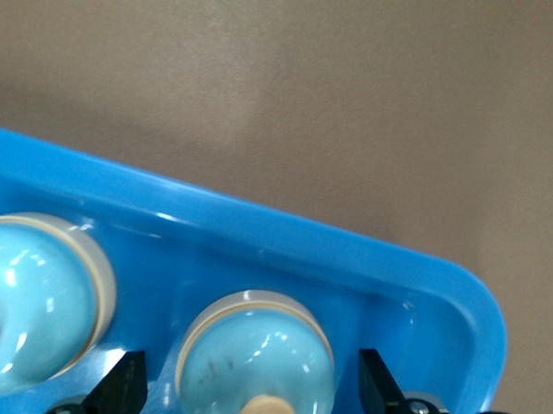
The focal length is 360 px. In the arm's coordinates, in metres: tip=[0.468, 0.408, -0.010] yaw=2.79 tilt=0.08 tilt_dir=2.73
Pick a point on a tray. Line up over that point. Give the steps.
Tray: pixel (185, 246)
Where the gripper would land: (251, 356)
Gap right in the picture ≈ -0.027 m
Gap up in the picture ≈ 0.052 m
Picture right, in the arm's axes = (cos(yaw), sin(yaw)) = (cos(2.79), sin(2.79)) = (-0.939, 0.344)
Picture up, in the arm's axes = (-sin(yaw), cos(yaw)) = (-0.344, -0.939)
Move = gap right × picture right + gap up × picture up = -0.027 × (-0.939, 0.344) + 0.052 × (-0.344, -0.939) = (0.007, -0.058) m
Target = tip + move = (0.468, 0.408) + (0.007, -0.058) = (0.475, 0.350) m
Distance to move = √(0.007² + (-0.058)²) = 0.058 m
Already lined up (within 0.02 m)? 0.058 ≥ 0.02, so no
